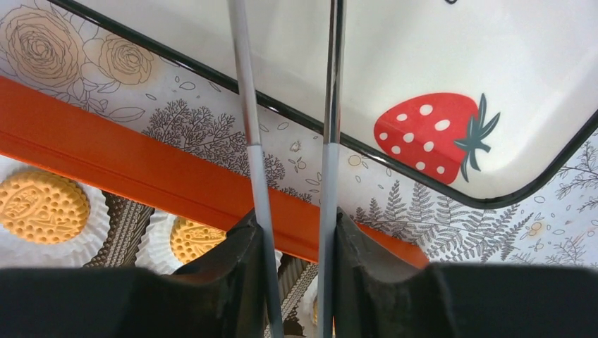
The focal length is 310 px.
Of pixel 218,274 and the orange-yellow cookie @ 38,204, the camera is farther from the orange-yellow cookie @ 38,204.
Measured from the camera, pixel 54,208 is 7 inches away.
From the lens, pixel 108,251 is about 8 inches away.
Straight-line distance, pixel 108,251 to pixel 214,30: 6 inches.
